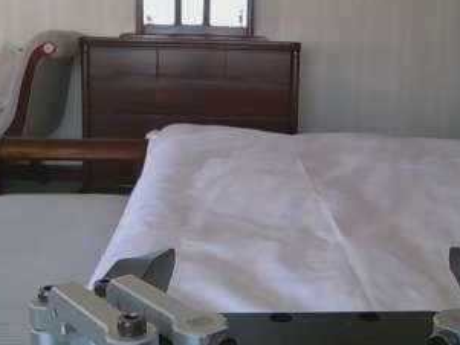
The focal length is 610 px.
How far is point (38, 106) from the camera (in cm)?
302.4
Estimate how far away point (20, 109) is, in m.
2.869
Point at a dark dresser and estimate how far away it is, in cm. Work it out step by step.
Location: (144, 83)
Edge pixels: (83, 87), (297, 87)
Size in pixels = 297 − 83 = 214 px
True size ≈ 112.3 cm
Depth = focal length × true size ÷ size in pixels = 610 × 112.3 ÷ 214 = 320.1 cm
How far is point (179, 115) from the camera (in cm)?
319.8
